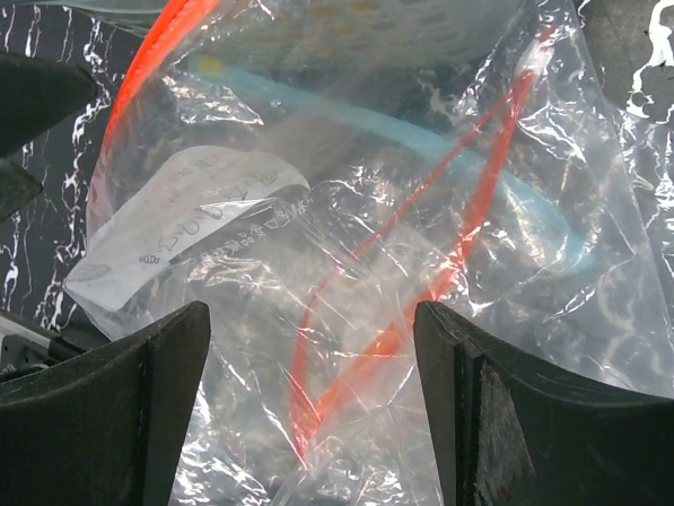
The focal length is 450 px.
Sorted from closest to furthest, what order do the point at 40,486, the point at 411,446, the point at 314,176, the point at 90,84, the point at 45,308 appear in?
the point at 40,486, the point at 90,84, the point at 411,446, the point at 314,176, the point at 45,308

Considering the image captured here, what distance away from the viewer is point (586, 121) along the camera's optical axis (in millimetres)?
233

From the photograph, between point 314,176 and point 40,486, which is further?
point 314,176

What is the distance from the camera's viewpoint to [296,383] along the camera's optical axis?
12.49 inches

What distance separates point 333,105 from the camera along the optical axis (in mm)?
304

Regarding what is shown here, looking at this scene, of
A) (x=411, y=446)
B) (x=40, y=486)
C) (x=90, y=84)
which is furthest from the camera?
(x=411, y=446)

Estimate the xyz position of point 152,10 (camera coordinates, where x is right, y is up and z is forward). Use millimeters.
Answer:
(-77, 101, 185)

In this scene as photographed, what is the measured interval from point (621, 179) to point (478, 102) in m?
0.087

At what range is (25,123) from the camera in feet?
0.699

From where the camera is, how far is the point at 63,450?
65mm

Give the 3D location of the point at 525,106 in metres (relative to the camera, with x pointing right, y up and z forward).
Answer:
(0.105, 0.081, 0.247)

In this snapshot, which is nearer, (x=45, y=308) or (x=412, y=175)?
(x=412, y=175)

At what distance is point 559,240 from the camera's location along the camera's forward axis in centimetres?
23.9

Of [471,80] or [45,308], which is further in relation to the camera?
[45,308]

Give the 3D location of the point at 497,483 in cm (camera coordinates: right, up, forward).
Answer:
(3.0, -4.3, 8.2)

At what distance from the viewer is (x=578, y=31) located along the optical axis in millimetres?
235

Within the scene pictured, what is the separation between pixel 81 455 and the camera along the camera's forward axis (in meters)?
0.070

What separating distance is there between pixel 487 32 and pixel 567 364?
7.07 inches

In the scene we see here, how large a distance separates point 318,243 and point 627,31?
0.694 ft

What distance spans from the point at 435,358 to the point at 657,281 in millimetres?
162

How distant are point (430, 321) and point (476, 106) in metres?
0.175

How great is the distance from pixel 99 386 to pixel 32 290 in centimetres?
47.7

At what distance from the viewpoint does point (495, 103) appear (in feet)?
0.834
